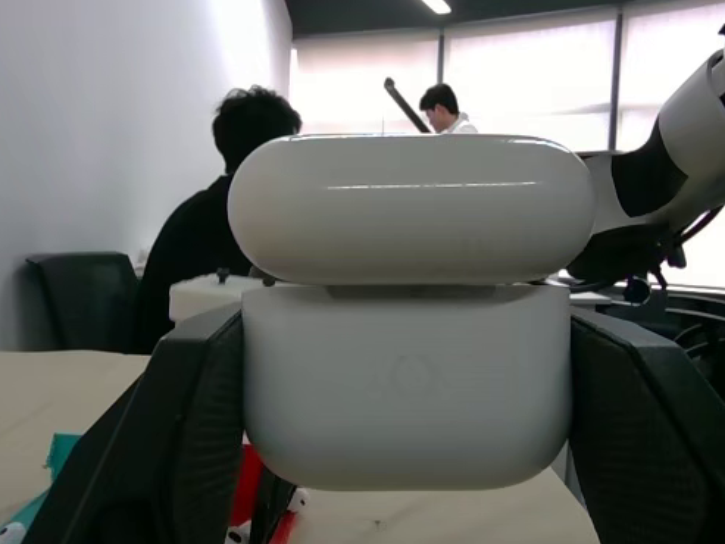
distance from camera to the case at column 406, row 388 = 8.4 cm.
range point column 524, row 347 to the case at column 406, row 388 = 1.8 cm.
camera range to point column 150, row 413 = 6.5 cm.
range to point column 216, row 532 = 7.4 cm.
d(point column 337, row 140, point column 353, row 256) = 1.7 cm.
